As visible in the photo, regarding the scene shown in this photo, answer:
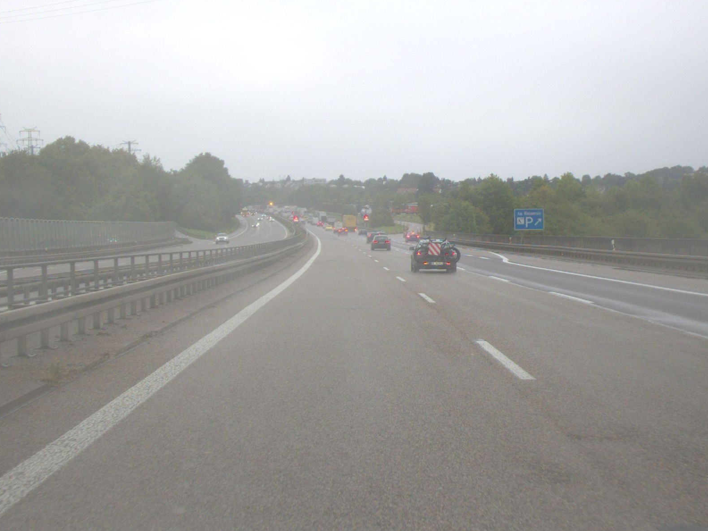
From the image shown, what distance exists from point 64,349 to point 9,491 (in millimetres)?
10087

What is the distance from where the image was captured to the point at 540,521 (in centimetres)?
828

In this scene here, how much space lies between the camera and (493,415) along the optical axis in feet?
42.7

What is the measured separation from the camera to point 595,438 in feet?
38.2

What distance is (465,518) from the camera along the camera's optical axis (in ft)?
27.5

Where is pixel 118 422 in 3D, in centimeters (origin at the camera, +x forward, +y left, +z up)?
(1256, 193, -127)

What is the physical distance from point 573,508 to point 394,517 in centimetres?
107

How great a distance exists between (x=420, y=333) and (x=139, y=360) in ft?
21.0

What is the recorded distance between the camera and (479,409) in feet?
44.5

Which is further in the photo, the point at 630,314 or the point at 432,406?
the point at 630,314

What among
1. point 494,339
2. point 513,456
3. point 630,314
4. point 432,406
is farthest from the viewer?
point 630,314

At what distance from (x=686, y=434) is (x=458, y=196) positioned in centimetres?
5142

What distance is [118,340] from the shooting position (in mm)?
20798

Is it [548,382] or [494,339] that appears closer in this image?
[548,382]

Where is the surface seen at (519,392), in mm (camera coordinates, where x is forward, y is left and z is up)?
(15079, -1631, -1246)

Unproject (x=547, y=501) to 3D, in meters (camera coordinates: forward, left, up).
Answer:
(9.00, -1.14, -1.38)

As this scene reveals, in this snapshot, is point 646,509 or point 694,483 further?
point 694,483

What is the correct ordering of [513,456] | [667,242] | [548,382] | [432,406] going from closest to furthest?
[513,456] → [432,406] → [548,382] → [667,242]

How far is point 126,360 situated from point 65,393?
392 centimetres

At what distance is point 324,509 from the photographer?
8.62 metres

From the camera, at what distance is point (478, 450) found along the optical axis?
10867 mm

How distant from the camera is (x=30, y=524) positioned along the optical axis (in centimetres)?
814

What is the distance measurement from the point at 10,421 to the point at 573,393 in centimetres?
554
